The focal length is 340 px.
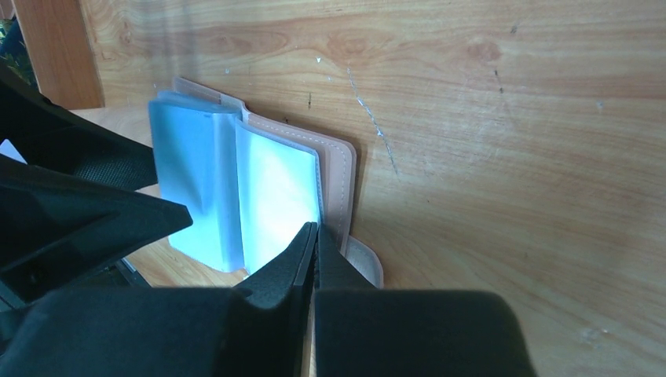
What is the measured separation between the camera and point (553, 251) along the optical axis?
0.303 ft

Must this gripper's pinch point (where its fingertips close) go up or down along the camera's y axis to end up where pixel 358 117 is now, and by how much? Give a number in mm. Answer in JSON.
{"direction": "up", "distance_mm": 46}

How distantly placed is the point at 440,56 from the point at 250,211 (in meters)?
0.126

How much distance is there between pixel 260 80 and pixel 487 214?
0.385 ft

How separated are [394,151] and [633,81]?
0.213 ft

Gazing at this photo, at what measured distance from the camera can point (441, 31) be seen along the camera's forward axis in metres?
0.099

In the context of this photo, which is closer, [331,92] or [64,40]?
[331,92]

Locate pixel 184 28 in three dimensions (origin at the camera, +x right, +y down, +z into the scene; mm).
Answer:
(-87, -94, 200)

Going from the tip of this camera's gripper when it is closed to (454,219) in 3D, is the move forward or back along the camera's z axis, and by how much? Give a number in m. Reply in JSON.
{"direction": "back", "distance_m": 0.039}

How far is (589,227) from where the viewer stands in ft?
0.280

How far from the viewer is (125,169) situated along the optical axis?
0.212 metres

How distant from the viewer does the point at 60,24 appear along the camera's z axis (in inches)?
12.56

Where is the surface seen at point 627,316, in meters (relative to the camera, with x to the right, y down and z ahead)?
(0.075, 0.033, 0.084)

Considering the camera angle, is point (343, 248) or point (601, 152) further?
point (343, 248)

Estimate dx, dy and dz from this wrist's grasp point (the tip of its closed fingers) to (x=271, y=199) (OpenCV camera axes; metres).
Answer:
(-0.023, -0.013, 0.019)

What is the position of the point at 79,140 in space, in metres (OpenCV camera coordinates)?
(-0.145, -0.027, 0.194)

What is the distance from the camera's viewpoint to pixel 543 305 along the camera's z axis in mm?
98

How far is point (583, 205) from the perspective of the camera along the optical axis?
0.085 metres

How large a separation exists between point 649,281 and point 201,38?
213 millimetres

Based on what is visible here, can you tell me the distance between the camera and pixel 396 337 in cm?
3.0

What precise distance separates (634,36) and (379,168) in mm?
76

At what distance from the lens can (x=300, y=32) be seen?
13.7 cm

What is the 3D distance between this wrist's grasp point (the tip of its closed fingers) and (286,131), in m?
0.046

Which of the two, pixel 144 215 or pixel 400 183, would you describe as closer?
pixel 400 183

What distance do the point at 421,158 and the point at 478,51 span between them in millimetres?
36

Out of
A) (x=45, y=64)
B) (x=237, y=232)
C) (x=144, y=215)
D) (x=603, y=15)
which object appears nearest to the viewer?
(x=603, y=15)

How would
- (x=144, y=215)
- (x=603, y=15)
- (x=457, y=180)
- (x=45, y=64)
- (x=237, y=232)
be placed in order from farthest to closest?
(x=45, y=64) → (x=237, y=232) → (x=144, y=215) → (x=457, y=180) → (x=603, y=15)
